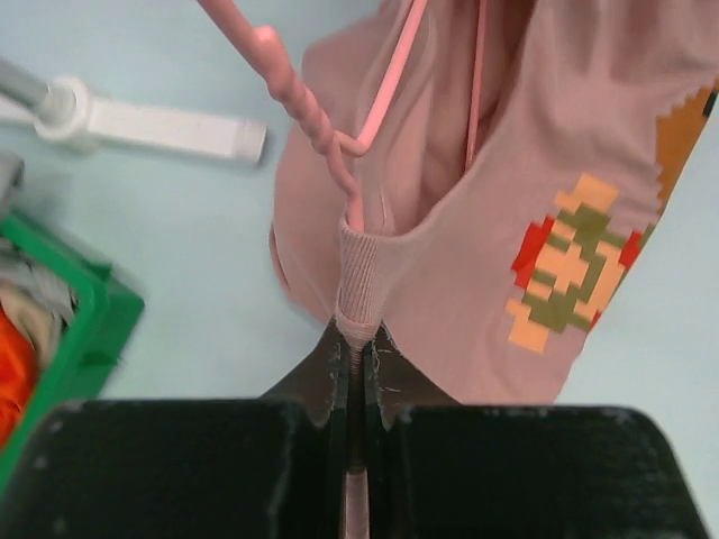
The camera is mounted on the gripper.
Input: Camera-to-spot at pixel (537, 137) range (cm)? Tell me briefly.
Output: 22.7 centimetres or so.
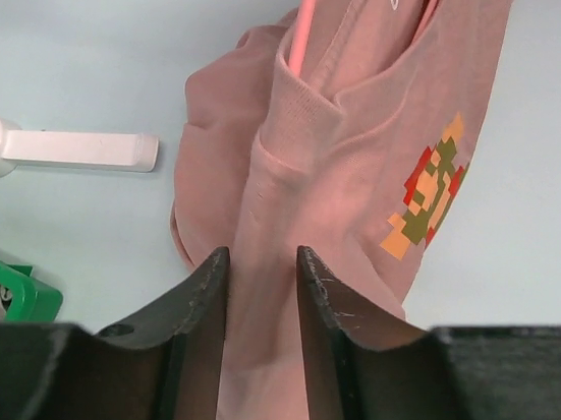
Input: Camera-to-spot at pixel (348, 416) range (cm)? Tell me briefly.
Output: 6.3 centimetres or so.
